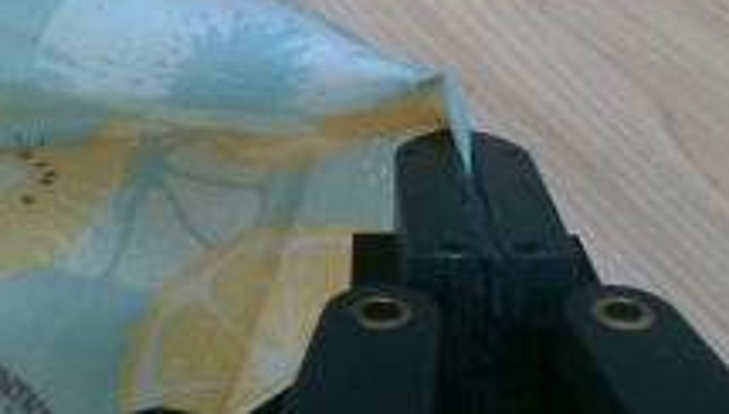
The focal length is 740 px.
Question: whats closer to the camera the surface at (554, 123) or the surface at (79, 283)
Answer: surface at (79, 283)

Question: When you look at this picture and think about how far things are from the camera, which would you say is nearer, the surface at (83, 296) or the surface at (554, 334)?
Answer: surface at (554, 334)

Question: Say which is nearer to the lens: the surface at (45, 215) or the surface at (411, 5).
Answer: surface at (45, 215)

Question: How far off is the surface at (116, 276) from whoever took this picture? (Unit: millimetres)
Answer: 153

Question: Tell me how far it is between the surface at (554, 123) and the surface at (45, 215). (Unit: millimetres)
Answer: 114

Question: How far from the surface at (83, 296) is the surface at (79, 283)? (Unit: millimetres)
Answer: 3

